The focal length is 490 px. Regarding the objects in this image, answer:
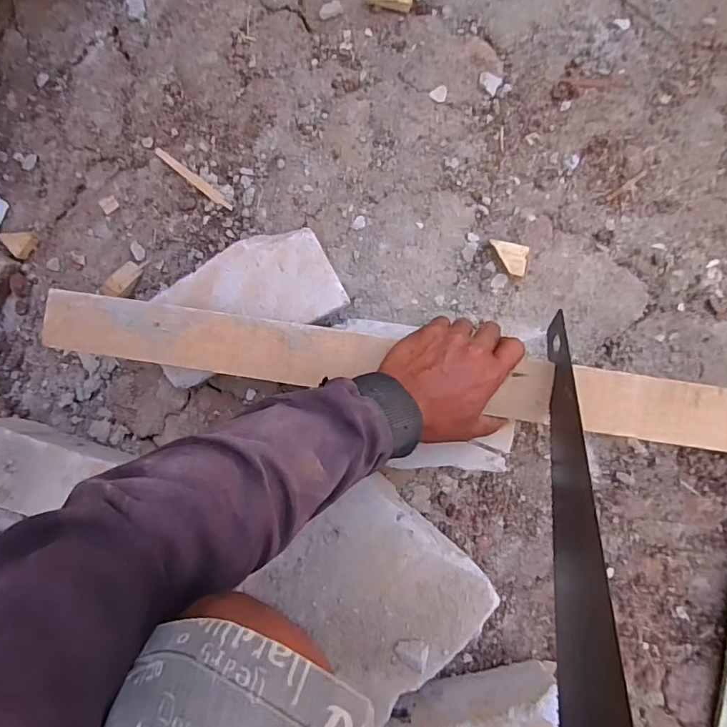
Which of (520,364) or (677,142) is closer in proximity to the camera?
(520,364)

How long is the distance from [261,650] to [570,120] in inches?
24.43

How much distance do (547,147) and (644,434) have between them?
0.337m

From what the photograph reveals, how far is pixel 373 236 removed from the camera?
555 mm

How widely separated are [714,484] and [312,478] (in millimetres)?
473

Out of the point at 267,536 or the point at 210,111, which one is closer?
the point at 267,536

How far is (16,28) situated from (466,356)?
0.661m

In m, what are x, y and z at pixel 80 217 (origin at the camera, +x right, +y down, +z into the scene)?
(-0.344, -0.177, 0.565)

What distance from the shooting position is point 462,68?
57.3cm

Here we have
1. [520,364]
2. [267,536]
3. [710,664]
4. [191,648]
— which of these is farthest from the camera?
[710,664]

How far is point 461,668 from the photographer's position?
568mm

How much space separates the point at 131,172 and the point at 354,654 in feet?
1.911

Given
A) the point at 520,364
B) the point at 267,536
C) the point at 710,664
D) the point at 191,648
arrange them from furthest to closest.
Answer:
1. the point at 710,664
2. the point at 520,364
3. the point at 267,536
4. the point at 191,648

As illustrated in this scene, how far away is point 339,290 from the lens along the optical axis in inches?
18.70

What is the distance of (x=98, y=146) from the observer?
56.1 cm

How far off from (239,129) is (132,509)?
19.47 inches

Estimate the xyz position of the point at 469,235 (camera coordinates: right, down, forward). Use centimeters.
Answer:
(11.6, -14.4, 56.7)

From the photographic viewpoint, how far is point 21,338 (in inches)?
22.95

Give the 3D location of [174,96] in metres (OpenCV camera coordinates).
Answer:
(-0.227, -0.318, 0.564)

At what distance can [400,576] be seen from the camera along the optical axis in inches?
18.74

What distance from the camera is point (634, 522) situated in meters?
0.562

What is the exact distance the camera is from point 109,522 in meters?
0.199
